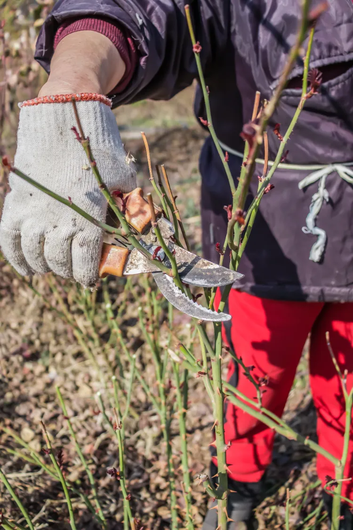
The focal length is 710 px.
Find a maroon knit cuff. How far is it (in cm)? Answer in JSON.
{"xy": [112, 36], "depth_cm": 67.9}
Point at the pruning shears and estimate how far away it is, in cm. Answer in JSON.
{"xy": [182, 256], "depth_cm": 68.3}
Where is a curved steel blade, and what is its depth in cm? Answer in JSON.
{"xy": [185, 268], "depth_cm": 66.4}
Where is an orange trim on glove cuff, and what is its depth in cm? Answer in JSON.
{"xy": [67, 99], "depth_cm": 62.9}
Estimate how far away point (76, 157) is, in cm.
64.8
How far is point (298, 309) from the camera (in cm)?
84.0
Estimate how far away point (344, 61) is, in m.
0.708
